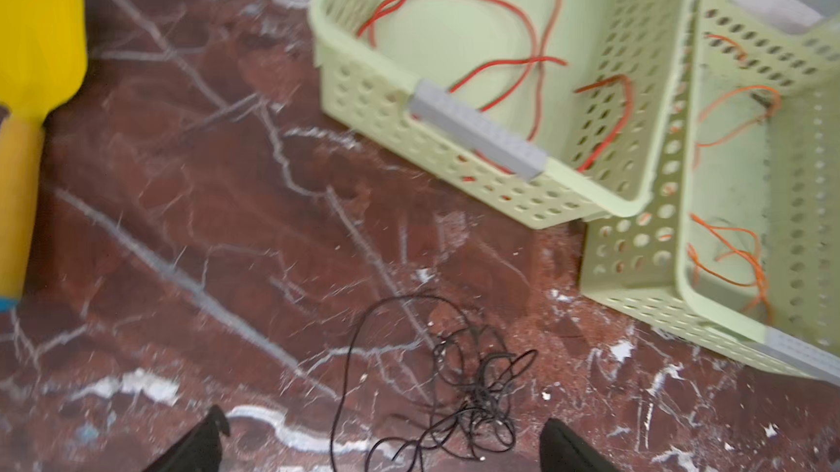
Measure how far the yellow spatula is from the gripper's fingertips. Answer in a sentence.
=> From the fingertips, the distance to the yellow spatula comes to 0.305 m.
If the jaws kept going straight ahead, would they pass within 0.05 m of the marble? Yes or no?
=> no
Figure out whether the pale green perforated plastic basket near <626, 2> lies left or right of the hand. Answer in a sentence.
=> In the photo, the pale green perforated plastic basket near <626, 2> is found to the right of the gripper.
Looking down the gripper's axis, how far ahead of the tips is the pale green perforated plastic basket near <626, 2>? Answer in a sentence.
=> Along the tool axis, the pale green perforated plastic basket near <626, 2> sits beyond the tool tip by 0.282 m.
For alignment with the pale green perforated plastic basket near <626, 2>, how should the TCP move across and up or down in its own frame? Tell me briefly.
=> It's 0.220 m right and 0.142 m up.
